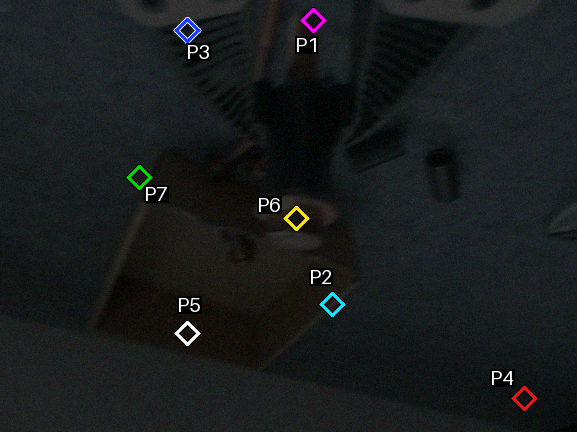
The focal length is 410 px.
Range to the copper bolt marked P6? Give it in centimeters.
About 9.6 cm.
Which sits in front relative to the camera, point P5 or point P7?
Point P7.
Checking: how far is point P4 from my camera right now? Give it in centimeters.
About 55.1 cm.
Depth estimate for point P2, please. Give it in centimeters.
About 29.6 cm.
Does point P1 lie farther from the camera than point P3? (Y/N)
Y.
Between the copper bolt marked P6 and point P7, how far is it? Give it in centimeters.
About 21.3 cm.
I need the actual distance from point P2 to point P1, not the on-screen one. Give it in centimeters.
About 21.3 cm.
